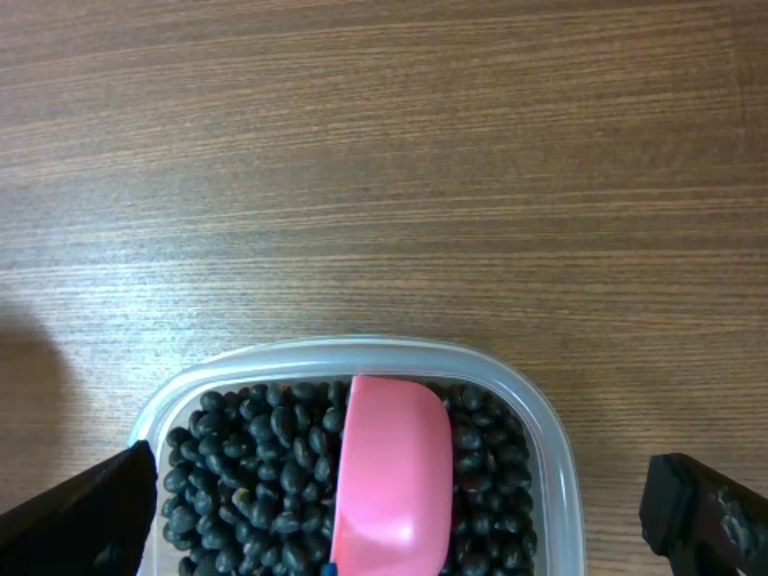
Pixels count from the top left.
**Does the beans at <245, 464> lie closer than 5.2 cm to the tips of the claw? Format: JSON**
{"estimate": false}

